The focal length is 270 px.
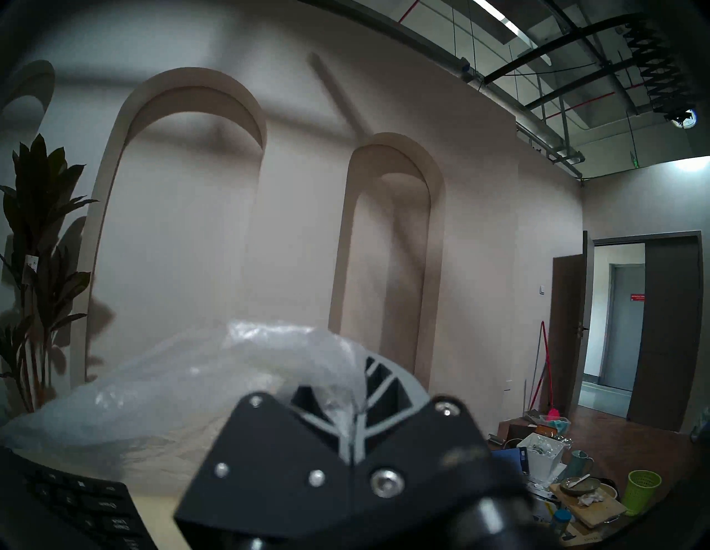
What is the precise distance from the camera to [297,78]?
1489 millimetres

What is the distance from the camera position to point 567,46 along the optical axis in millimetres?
2876

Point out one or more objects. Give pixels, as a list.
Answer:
- wrapping [192,383]

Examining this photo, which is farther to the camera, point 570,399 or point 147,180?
point 570,399

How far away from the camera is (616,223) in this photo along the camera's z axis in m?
2.69

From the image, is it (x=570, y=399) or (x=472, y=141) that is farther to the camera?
(x=570, y=399)

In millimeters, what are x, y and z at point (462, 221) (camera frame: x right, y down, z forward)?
(834, -400, 1974)

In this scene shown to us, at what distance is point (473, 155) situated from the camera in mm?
2058

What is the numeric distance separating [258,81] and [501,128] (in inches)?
81.35

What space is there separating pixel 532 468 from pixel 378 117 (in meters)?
2.27

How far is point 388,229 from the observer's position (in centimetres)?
193.3

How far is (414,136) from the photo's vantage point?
5.981 ft

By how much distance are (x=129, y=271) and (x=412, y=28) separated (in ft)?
14.23

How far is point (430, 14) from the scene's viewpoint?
9.646 feet

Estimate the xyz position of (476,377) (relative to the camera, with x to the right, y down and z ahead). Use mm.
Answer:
(961, 788, 1984)

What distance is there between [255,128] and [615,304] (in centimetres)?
571.9

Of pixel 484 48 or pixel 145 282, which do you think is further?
pixel 484 48

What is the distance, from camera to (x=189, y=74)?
1.29m
